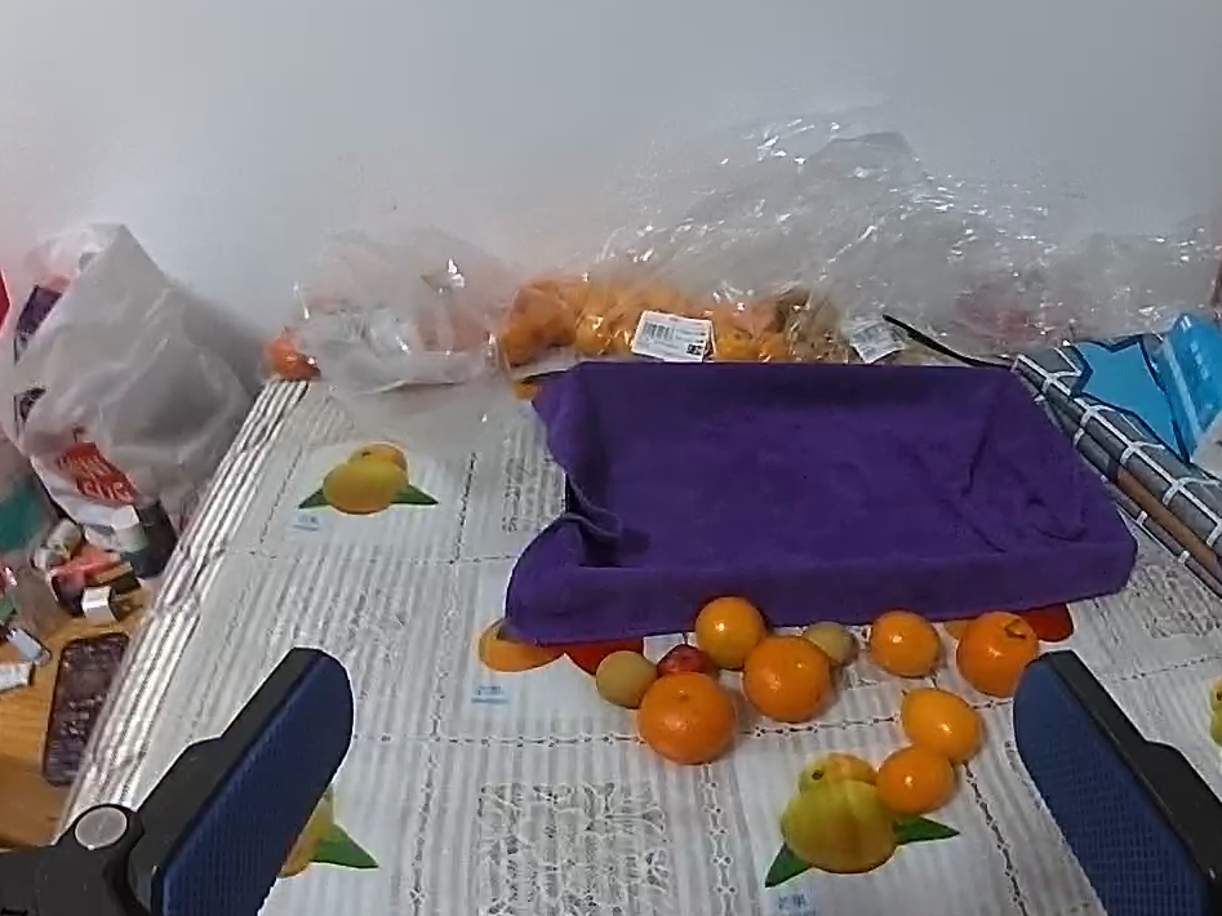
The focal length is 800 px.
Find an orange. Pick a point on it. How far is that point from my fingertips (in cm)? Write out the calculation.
Where the fingertips would meet: pixel (685, 636), depth ~ 13.1 cm
Orange: pixel (687, 714), depth ~ 32.0 cm
Forward = object depth - fingertip depth = 32.0 - 13.1 = 18.9 cm
Right of the fingertips ~ 0.0 cm
Down from the fingertips ~ 8.5 cm
Total distance = sqrt(forward**2 + right**2 + down**2) = sqrt(18.9**2 + 0.0**2 + 8.5**2) = 20.7 cm
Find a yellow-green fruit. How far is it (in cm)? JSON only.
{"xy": [838, 823], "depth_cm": 30.4}
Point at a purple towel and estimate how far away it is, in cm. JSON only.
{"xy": [816, 492], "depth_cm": 49.1}
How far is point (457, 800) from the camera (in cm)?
30.5
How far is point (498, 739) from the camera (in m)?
0.332
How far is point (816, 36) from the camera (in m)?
0.595
